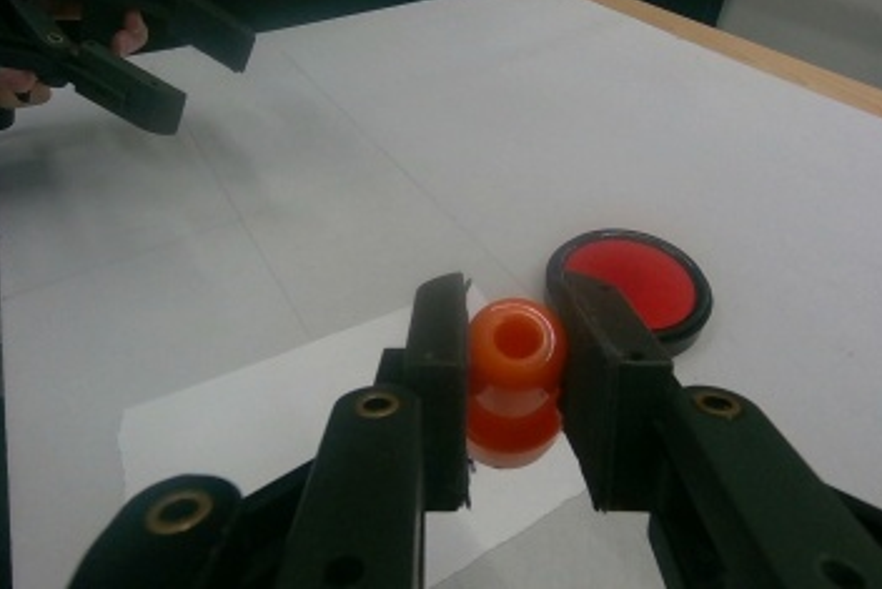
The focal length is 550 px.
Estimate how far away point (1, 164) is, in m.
0.314
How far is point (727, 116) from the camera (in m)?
0.363
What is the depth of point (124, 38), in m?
0.280
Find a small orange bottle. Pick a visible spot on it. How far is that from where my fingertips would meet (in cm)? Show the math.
Where the fingertips would meet: at (508, 319), depth: about 11.2 cm
Small orange bottle: at (514, 329), depth: about 9.3 cm
Ahead = object depth - fingertip depth = 9.3 - 11.2 = -1.9 cm
Right of the fingertips: about 0.0 cm
Down from the fingertips: about 0.1 cm
Straight-line distance = sqrt(ahead^2 + right^2 + down^2) = sqrt((-1.9)^2 + 0.0^2 + 0.1^2) = 1.9 cm
